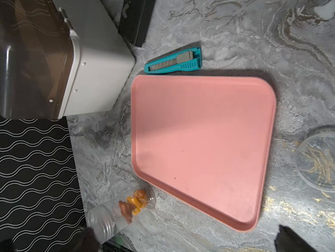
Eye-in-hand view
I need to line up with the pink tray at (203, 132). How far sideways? right: 25 mm
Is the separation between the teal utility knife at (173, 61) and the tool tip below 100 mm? no
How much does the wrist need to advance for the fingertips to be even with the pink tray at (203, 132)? approximately 226 mm
